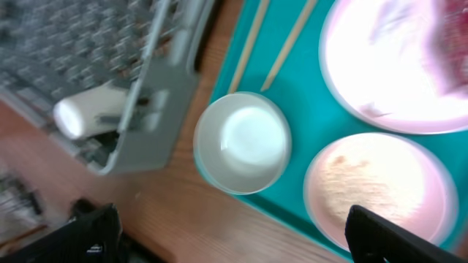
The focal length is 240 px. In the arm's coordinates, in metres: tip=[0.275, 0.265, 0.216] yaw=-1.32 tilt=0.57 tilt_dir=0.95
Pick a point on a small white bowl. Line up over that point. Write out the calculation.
Small white bowl: pixel (243, 132)
Going straight down, the gripper lands at: (299, 159)
Error right in the image ~ -0.074 m
Error up in the image ~ 0.032 m
Image right, in the arm's axes = (cos(yaw), sin(yaw)) = (cos(-1.32), sin(-1.32)) = (0.248, -0.969)
Image up, in the arm's axes = (-sin(yaw), cos(yaw)) = (0.969, 0.248)
Move = error right * image right + error up * image up = -0.074 * (0.248, -0.969) + 0.032 * (0.969, 0.248) = (0.013, 0.080) m
New position = tip + move = (0.275, 0.265) + (0.013, 0.080) = (0.288, 0.345) m
Length of the move = sqrt(0.013**2 + 0.080**2) = 0.081 m
Already lined up (within 0.02 m)? 0.081 >= 0.02, so no
